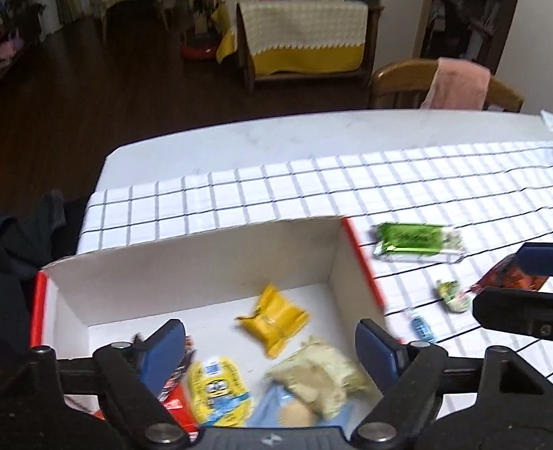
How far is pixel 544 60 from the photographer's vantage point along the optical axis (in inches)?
35.36

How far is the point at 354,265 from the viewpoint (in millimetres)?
303

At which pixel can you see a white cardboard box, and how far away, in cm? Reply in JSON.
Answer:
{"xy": [197, 269], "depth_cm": 32.4}

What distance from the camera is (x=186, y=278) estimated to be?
329 millimetres

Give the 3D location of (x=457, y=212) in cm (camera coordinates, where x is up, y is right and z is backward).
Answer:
(1.9, 25.8, -47.4)

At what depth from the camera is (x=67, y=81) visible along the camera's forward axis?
2.284 m

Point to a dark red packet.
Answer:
(512, 277)

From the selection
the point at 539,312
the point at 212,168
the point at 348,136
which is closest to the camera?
the point at 539,312

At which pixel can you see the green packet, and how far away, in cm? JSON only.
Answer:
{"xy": [415, 242], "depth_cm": 41.2}

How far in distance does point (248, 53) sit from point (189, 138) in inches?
58.60

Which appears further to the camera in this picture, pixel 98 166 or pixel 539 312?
pixel 98 166

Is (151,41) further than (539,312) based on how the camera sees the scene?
Yes

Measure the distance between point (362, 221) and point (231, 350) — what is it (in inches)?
9.06

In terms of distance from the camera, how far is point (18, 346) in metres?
0.598

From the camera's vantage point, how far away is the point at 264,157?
1.751 feet

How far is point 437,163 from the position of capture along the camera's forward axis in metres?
0.542

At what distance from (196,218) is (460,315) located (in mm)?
339

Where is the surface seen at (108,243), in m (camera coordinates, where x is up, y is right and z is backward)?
(-0.022, -0.211, -0.422)

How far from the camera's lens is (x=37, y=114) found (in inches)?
78.67

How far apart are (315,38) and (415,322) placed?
1823mm
